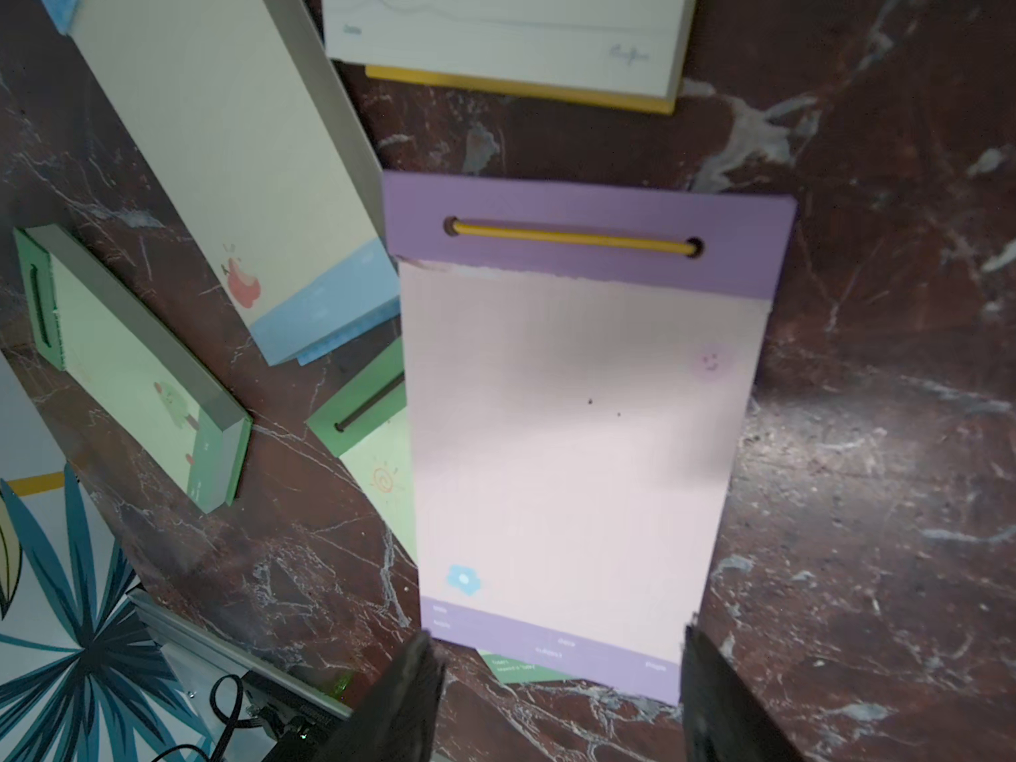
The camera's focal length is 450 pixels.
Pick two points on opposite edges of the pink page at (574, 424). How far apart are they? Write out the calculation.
Real span ≈ 14.1 cm
Edge pixels: (559, 670), (590, 187)
Apparent span = √((590 - 559)² + (670 - 187)²) = 484 px
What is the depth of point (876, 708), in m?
0.15
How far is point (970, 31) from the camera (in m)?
0.08
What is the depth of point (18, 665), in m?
0.43
